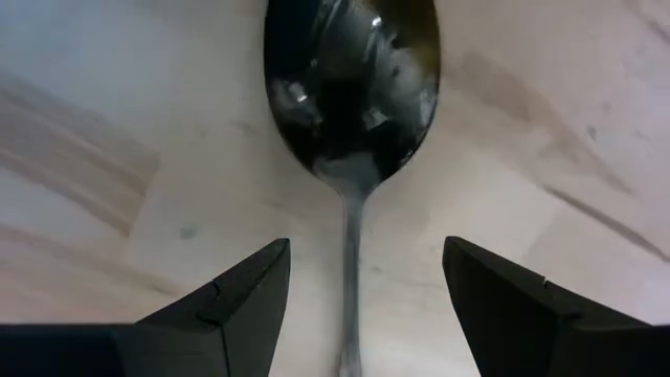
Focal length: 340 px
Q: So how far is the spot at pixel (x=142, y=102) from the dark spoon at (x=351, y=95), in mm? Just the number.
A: 58
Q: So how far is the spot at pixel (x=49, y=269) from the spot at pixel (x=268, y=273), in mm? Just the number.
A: 83
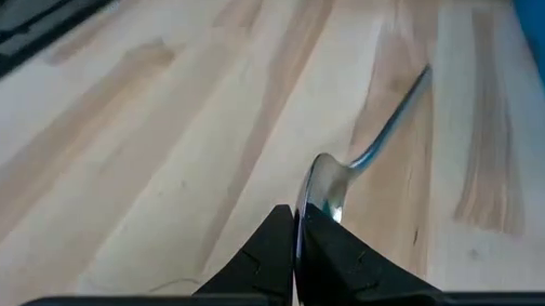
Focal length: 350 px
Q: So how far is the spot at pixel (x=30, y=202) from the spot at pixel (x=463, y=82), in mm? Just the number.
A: 263
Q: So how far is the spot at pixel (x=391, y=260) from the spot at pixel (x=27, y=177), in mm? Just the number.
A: 180
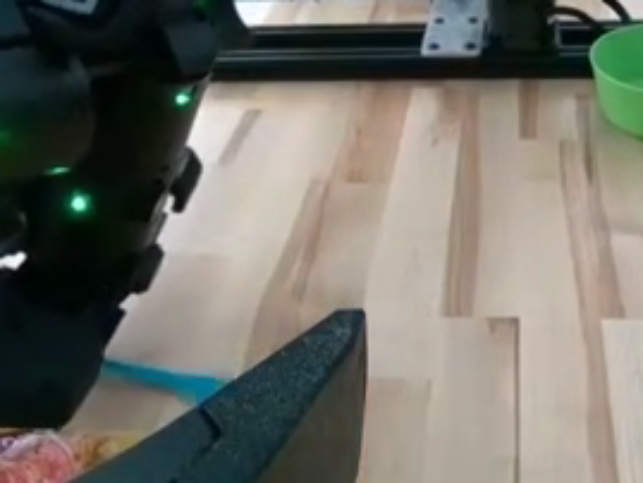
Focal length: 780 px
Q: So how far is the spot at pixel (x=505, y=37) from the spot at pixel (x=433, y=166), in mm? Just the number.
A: 159
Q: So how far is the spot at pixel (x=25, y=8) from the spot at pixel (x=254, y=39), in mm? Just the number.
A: 462
